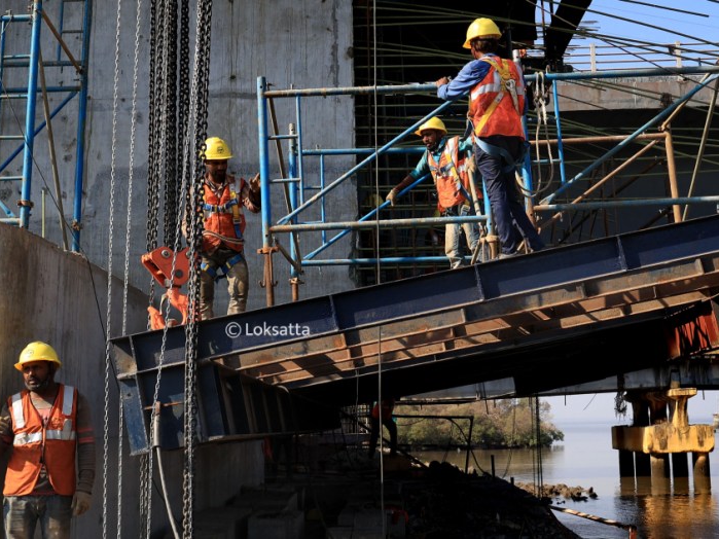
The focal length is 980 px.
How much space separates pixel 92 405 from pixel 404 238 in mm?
10779

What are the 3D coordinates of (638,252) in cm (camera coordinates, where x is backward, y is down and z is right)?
(-789, -14, 225)

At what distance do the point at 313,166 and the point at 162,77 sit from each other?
7482 mm

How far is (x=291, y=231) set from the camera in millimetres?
8971

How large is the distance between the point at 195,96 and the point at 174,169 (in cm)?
86

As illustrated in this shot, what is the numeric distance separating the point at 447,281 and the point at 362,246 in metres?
8.49

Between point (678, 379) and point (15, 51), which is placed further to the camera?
point (678, 379)

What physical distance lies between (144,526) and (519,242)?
4536 millimetres

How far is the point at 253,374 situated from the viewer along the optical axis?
9227 millimetres

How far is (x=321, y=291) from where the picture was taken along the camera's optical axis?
15.0 metres

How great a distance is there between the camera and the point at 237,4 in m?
15.8

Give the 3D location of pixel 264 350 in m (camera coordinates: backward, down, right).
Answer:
(-8.17, 0.67, -0.79)

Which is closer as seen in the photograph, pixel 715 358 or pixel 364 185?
pixel 364 185

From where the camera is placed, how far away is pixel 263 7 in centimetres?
1577

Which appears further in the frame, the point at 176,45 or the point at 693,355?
the point at 693,355

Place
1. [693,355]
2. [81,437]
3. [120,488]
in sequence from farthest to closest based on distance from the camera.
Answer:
[693,355] > [120,488] > [81,437]

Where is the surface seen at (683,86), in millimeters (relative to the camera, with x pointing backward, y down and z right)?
(-20605, -3857, 6845)

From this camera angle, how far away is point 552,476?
109ft

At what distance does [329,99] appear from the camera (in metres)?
15.5

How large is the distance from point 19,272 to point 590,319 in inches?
211

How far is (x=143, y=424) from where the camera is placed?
798 cm

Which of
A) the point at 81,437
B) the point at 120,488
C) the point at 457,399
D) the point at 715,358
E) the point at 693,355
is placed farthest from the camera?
the point at 715,358

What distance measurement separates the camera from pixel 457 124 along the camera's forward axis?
59.8ft
